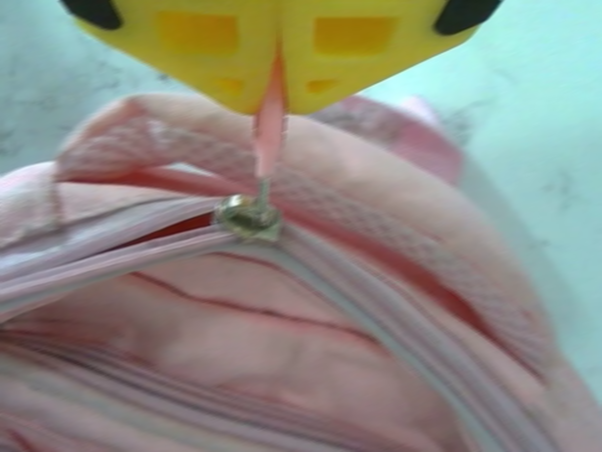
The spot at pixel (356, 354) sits 0.150 metres from the camera.
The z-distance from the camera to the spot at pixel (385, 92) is 0.178 metres.
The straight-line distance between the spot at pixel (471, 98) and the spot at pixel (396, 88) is 0.026 metres.
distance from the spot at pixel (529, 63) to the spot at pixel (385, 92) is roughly 0.048 metres
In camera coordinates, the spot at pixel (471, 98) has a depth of 0.171 metres.
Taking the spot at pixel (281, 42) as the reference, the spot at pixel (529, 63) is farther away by 0.099 metres.
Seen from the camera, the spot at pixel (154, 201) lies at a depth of 0.125 metres.
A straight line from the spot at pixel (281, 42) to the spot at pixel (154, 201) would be 0.070 metres long.
